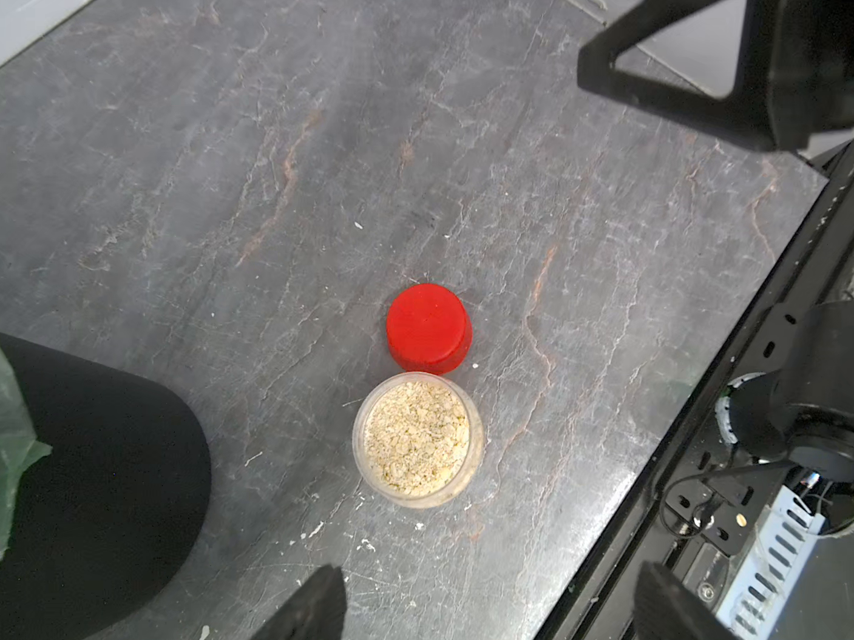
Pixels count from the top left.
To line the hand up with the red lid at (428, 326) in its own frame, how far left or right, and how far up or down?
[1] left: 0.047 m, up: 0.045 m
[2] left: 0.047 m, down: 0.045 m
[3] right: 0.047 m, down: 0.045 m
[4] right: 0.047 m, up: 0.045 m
2

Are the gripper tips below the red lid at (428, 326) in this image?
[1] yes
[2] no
1

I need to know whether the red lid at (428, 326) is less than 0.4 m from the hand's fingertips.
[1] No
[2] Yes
2

